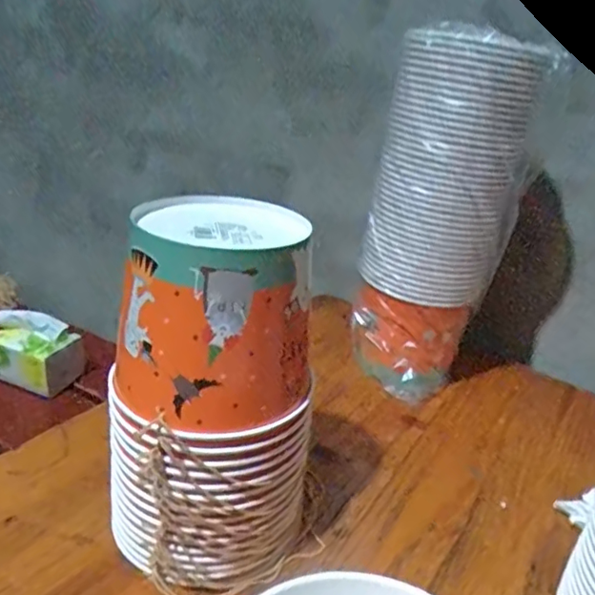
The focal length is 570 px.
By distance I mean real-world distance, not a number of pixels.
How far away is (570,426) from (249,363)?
0.520 metres

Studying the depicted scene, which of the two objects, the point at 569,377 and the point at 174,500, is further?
the point at 569,377

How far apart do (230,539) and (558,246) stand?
64.6cm

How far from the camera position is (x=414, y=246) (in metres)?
0.679

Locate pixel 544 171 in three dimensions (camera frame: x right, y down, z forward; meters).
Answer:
(0.348, -0.178, 0.790)

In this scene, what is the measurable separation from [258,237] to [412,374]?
1.252ft

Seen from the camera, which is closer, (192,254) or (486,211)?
(192,254)

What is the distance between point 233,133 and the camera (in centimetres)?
94.2

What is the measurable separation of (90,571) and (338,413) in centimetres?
31.2

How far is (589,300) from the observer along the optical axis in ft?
2.740

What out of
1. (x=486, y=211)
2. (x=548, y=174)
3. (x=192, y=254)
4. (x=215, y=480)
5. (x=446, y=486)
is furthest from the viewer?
(x=548, y=174)

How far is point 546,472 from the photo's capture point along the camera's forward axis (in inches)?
24.69

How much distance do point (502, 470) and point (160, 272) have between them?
456 mm

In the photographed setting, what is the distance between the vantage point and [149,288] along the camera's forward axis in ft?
1.236

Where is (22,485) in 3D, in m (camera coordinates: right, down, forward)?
(-0.249, 0.170, 0.519)

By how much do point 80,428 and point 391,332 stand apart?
0.377 m

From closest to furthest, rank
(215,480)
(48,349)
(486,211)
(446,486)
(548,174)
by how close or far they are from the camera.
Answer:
(215,480)
(446,486)
(486,211)
(548,174)
(48,349)

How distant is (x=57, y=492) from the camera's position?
52.1 cm

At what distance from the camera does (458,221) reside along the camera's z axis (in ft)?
2.168

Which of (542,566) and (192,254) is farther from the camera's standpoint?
(542,566)

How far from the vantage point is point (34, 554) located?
1.517 feet

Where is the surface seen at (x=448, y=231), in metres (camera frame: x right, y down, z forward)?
(0.178, -0.078, 0.664)

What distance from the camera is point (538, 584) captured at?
19.01 inches
